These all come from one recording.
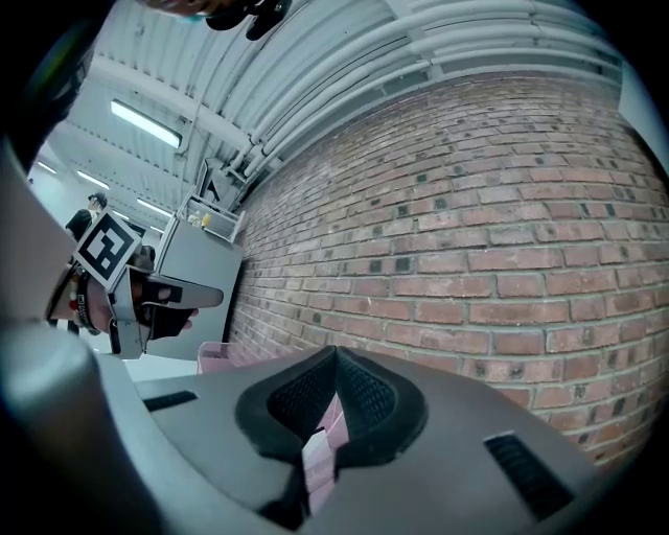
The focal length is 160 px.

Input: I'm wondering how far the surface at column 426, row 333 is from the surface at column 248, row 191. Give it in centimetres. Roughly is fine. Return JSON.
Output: {"estimate_cm": 268}
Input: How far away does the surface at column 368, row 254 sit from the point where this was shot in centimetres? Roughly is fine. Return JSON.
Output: {"estimate_cm": 48}
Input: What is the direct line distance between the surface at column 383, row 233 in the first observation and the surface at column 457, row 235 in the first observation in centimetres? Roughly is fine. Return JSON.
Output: {"estimate_cm": 21}
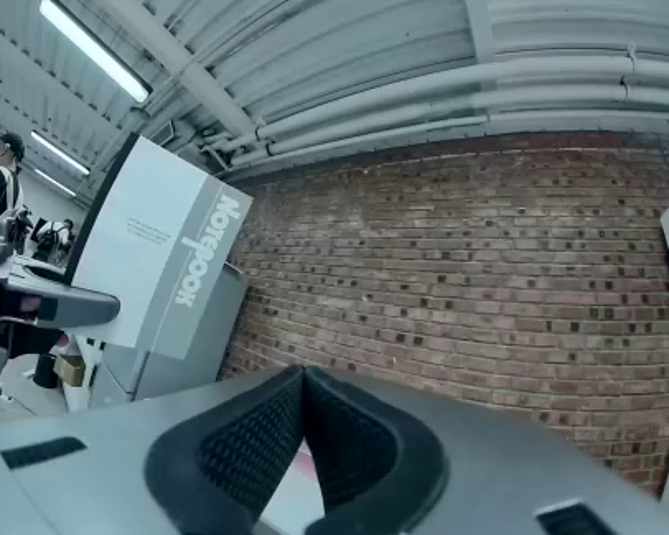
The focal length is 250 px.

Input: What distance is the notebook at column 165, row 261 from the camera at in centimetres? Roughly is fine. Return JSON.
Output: {"estimate_cm": 20}
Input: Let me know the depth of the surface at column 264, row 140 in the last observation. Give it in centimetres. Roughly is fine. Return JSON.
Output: {"estimate_cm": 177}
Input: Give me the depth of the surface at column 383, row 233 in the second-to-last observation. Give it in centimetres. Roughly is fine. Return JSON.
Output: {"estimate_cm": 47}
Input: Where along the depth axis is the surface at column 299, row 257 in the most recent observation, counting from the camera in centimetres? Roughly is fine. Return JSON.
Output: {"estimate_cm": 157}
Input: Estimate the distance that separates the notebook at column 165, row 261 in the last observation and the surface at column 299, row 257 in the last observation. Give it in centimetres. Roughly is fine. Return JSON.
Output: {"estimate_cm": 137}
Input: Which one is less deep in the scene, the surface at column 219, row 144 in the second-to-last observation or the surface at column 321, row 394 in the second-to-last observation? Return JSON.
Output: {"estimate": "surface at column 321, row 394 in the second-to-last observation"}
